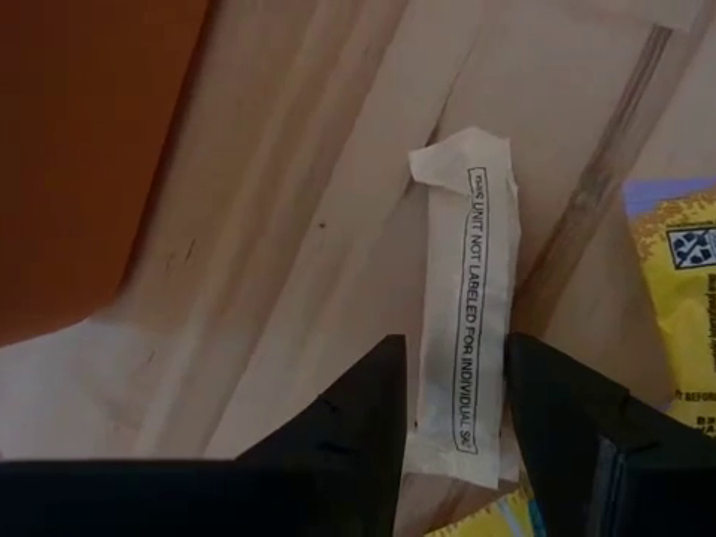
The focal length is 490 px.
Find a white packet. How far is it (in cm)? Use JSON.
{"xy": [464, 166], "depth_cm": 12.1}
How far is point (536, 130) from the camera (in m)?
0.118
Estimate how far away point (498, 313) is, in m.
0.113
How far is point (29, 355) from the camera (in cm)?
16.5
